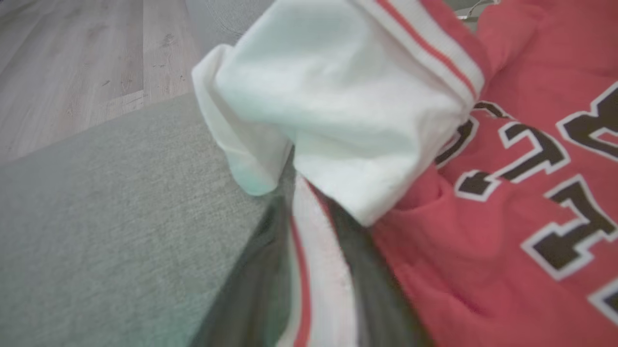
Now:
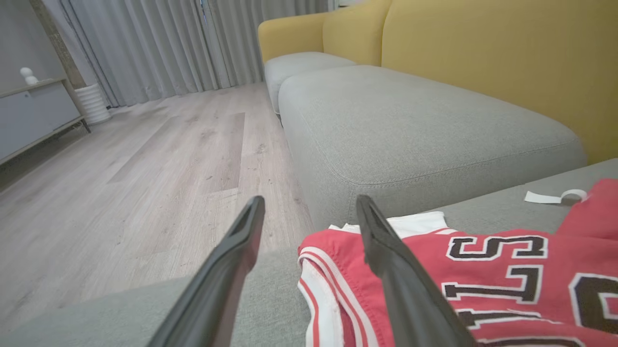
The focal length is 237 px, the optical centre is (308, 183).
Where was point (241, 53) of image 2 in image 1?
out of view
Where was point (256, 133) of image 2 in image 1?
[159, 21]
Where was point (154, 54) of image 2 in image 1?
out of view
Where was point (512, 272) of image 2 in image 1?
moved
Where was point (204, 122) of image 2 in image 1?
[89, 14]
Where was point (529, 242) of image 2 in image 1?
moved
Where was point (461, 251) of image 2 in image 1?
moved
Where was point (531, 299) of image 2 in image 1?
moved
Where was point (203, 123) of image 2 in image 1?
[88, 16]
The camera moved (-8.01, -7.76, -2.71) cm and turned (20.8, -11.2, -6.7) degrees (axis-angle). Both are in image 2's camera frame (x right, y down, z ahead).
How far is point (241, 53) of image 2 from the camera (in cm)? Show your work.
In image 1: out of view, so can't triangulate
Depth by eye ≈ 294.8 cm
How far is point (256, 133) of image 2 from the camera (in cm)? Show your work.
In image 1: (159, 21)
Lens distortion: too large to triangulate
Depth by eye ≈ 156.8 cm
